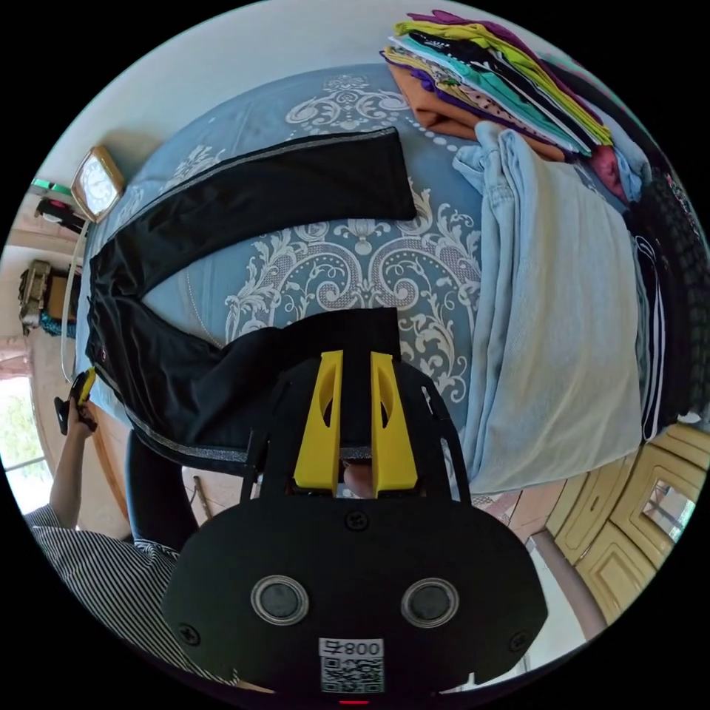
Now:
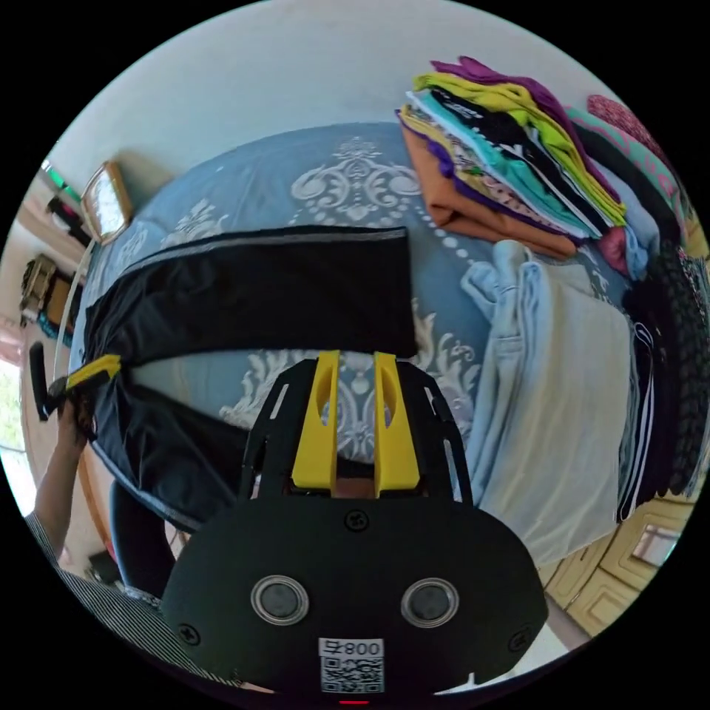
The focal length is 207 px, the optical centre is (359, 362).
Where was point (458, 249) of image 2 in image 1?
[447, 145]
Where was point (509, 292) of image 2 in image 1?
[492, 153]
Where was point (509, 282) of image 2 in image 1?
[491, 146]
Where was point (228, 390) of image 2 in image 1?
[233, 282]
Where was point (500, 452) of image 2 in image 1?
[513, 292]
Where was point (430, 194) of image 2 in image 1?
[416, 103]
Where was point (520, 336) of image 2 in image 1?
[510, 187]
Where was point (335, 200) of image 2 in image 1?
[328, 119]
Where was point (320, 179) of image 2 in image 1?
[312, 107]
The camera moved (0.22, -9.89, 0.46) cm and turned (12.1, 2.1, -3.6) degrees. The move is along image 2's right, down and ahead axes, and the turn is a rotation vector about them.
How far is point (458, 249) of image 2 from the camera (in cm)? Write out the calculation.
Match in image 1: (447, 145)
Lens distortion: too large to triangulate
Depth ≈ 23.2 cm
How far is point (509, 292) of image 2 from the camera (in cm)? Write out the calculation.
Match in image 1: (492, 153)
Lens distortion: too large to triangulate
Depth ≈ 14.5 cm
